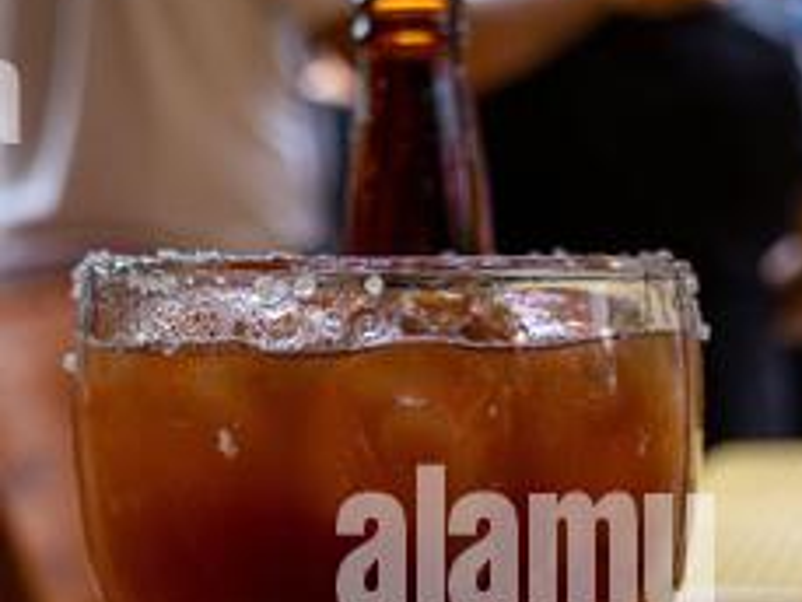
> Tell me how long the glass rim at 383,264 is, end to end.
Approximately 113 millimeters.
> Farther one, the red-brown drink at 278,551 or the brown beer bottle at 450,218?
The brown beer bottle.
> What distance is the glass rim at 383,264 from the camera at?
Approximately 555 millimeters.
